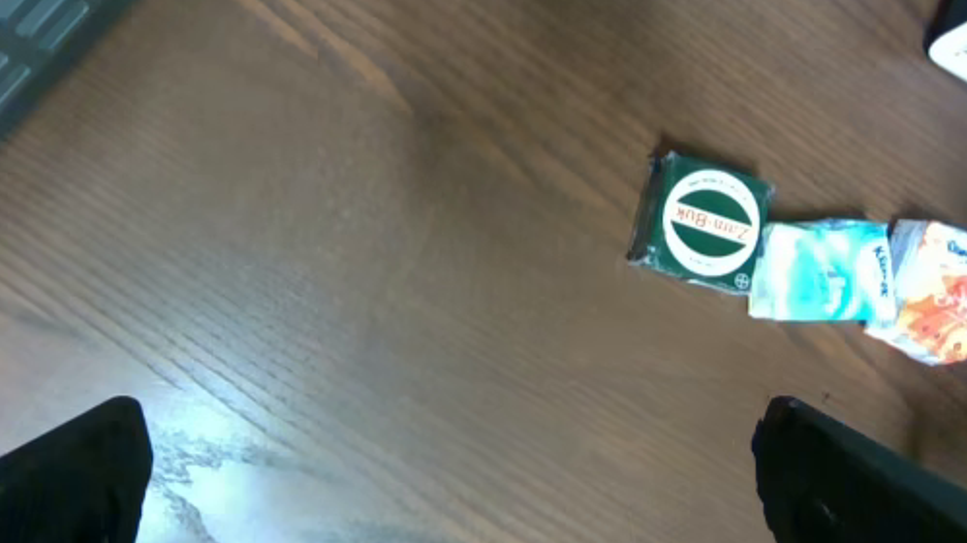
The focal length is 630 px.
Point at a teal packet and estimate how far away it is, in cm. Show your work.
Position in the image: (822, 280)
Opposite edges: (754, 270), (890, 270)
Size in the image = 890 - 754 = 136 px
True size: about 7.5 cm
Depth = focal length * true size / size in the image = 630 * 7.5 / 136 = 34.7 cm
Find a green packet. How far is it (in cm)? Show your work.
Position in the image: (702, 212)
Opposite edges: (639, 205), (759, 238)
Size in the image = sqrt((759 - 639)^2 + (238 - 205)^2) = 124 px
True size: about 6.5 cm
Depth = focal length * true size / size in the image = 630 * 6.5 / 124 = 33.0 cm
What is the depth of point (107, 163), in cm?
31.3
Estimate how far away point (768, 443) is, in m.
0.09
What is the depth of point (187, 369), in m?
0.31
